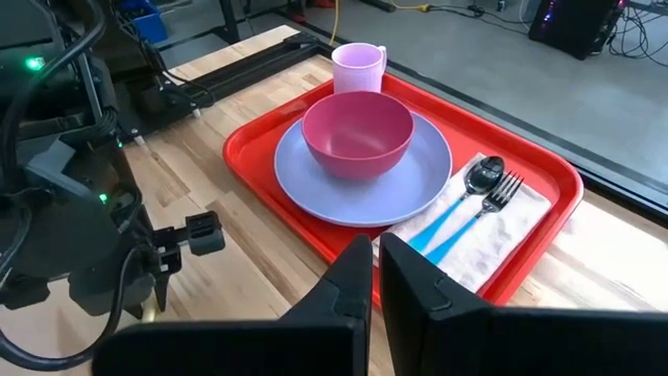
> After a quarter turn clockwise, is the pink mug at (358, 57) below or above the black spoon at (485, 172)?
Above.
> Measuring distance in pixels from the image's bottom edge, which of the black spoon at (485, 172) or the pink mug at (358, 57) is closer?
The black spoon.
> Is it accurate to tell a viewer of this photo that the black spoon at (485, 172) sits on the left side of the pink mug at (358, 57)?
No.
